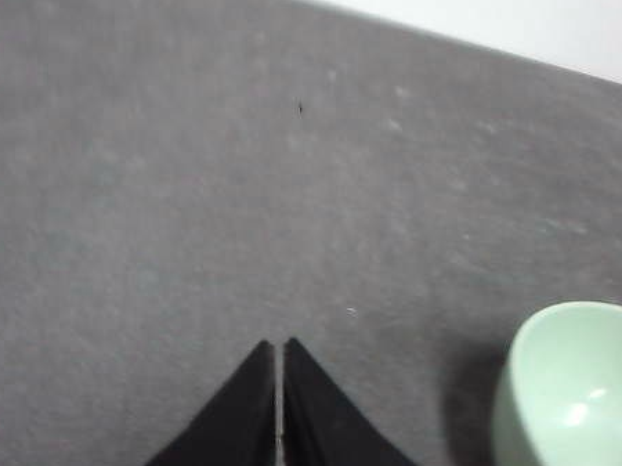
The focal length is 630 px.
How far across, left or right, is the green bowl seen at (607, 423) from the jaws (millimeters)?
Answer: Right: 145 millimeters.
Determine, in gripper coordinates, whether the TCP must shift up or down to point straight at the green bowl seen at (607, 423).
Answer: Down.
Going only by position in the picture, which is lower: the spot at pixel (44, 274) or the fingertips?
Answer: The fingertips.
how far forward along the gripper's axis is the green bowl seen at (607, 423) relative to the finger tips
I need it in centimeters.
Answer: Approximately 12.5 centimeters.
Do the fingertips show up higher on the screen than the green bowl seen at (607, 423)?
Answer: Yes.
